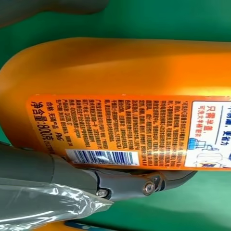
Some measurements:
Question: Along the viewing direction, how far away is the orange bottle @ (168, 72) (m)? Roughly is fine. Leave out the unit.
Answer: 0.09

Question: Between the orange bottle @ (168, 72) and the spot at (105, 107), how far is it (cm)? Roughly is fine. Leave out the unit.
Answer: 3

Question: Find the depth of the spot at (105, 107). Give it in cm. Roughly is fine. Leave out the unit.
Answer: 10

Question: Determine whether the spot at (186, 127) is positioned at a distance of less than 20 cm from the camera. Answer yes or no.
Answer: Yes.

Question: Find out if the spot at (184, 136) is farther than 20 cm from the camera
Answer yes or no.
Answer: No.

